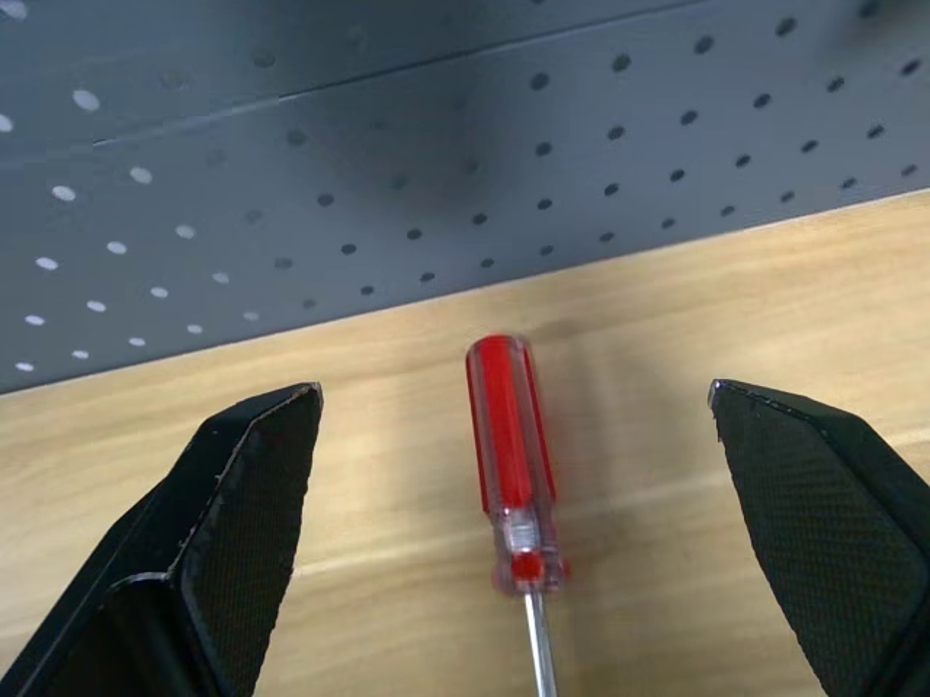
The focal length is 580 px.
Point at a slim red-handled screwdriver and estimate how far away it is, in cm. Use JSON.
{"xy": [507, 437], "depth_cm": 17.8}
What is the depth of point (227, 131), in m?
0.17
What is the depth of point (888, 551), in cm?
6.2
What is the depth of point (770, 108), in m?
0.19
